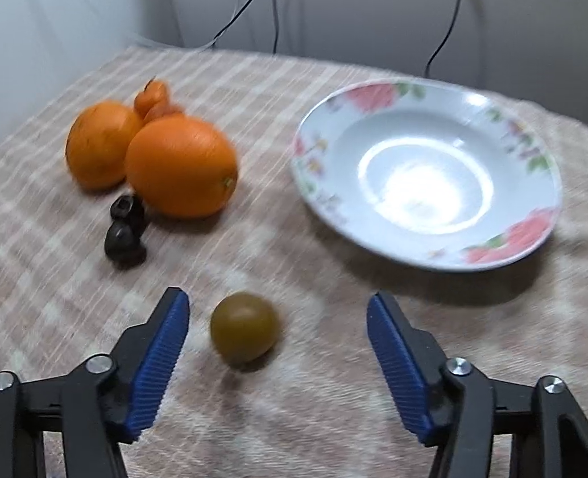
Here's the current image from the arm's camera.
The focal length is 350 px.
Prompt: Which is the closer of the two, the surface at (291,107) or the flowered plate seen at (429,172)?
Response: The flowered plate seen at (429,172)

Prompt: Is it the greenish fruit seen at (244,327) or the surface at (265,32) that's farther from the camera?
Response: The surface at (265,32)

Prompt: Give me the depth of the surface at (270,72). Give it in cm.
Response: 34.7cm

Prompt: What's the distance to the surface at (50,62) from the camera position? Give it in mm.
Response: 359mm

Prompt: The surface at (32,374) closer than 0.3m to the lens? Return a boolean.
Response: True

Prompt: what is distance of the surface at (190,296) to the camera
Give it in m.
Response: 0.187m

